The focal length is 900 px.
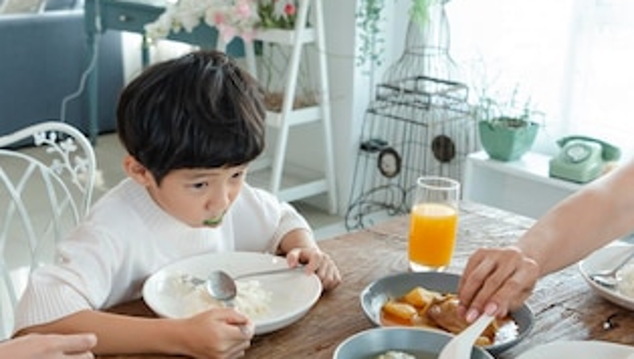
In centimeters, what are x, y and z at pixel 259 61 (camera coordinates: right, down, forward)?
(-30, -61, 464)

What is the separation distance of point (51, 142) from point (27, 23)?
3508mm

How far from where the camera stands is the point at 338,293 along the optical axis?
1473 mm

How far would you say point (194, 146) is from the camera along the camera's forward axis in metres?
1.41

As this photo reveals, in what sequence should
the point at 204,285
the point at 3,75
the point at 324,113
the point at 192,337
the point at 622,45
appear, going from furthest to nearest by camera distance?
1. the point at 3,75
2. the point at 324,113
3. the point at 622,45
4. the point at 204,285
5. the point at 192,337

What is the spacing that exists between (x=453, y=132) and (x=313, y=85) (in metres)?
0.73

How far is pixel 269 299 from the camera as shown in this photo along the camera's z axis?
140cm

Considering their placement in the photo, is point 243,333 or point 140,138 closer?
point 243,333

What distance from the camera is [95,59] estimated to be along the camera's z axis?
17.2ft

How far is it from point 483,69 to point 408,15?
46cm

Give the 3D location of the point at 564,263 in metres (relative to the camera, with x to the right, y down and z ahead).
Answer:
(0.43, 0.15, 1.57)

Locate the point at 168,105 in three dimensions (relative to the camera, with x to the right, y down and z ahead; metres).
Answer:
(-0.24, -0.12, 1.41)

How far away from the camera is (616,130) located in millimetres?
3568

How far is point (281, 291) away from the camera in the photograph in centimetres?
143

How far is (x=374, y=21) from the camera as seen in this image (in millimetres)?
4115

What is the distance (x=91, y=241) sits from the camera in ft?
4.60

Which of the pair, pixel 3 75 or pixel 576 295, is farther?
pixel 3 75

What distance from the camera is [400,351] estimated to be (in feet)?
3.73

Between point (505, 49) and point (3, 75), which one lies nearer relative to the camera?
point (505, 49)

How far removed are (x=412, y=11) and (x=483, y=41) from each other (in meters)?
0.33

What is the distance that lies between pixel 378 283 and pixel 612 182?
1.68 ft

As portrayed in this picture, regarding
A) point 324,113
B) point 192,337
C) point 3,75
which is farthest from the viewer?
point 3,75

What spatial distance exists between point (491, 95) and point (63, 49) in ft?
9.03
